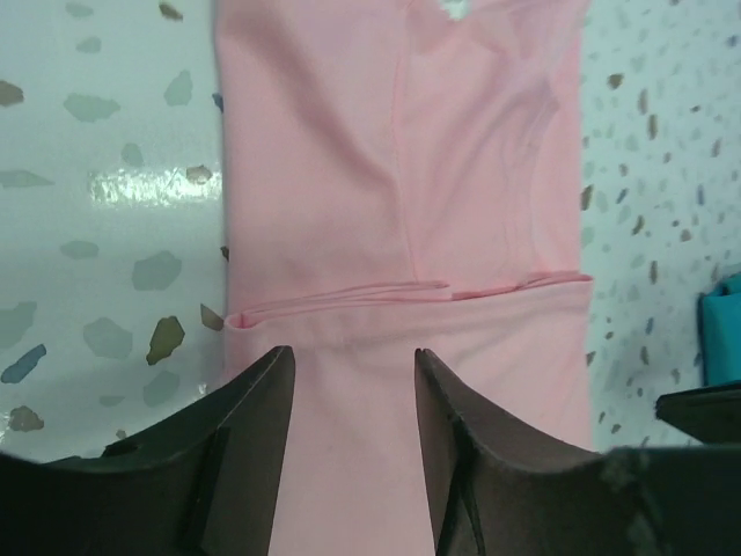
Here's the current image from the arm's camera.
The gap between the jaw tips and the pink cloth at pixel (x=402, y=138) is about 13.3 cm.
